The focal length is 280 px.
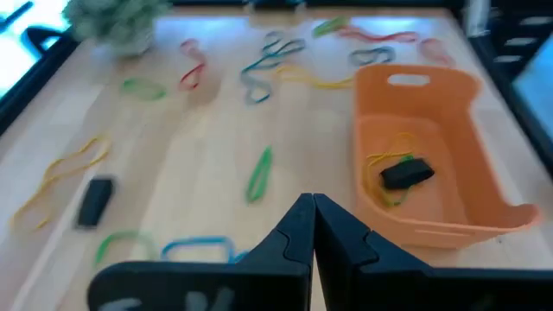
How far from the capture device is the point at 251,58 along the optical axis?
1.559ft

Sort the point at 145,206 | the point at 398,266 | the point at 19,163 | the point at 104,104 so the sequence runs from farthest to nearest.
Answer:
the point at 104,104 → the point at 19,163 → the point at 145,206 → the point at 398,266

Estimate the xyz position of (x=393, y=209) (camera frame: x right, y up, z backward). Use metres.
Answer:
(0.123, -0.054, -0.300)

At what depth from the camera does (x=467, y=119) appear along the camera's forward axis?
329 millimetres

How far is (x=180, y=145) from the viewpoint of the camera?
0.363m

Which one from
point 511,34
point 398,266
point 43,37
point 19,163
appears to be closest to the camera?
point 398,266

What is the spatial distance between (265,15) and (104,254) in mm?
500

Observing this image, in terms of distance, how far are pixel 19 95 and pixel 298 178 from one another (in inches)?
16.93

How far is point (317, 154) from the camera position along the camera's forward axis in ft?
1.150

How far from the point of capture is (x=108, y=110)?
0.405 meters

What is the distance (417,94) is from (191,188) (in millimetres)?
302

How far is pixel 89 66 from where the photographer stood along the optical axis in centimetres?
46.9

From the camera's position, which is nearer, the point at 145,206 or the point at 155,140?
the point at 145,206

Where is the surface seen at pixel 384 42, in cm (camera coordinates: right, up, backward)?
(18.8, 20.7, -49.6)

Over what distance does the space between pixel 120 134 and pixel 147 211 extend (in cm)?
13.3

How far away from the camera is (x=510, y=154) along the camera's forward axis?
1.135ft

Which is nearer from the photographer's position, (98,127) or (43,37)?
(98,127)

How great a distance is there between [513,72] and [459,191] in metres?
0.539

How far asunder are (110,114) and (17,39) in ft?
0.881

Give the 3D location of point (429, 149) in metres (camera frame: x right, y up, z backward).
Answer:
(0.188, 0.012, -0.347)

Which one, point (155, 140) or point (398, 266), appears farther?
point (155, 140)

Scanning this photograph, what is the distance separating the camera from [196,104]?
0.408 metres

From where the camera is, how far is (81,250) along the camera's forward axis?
0.283 m
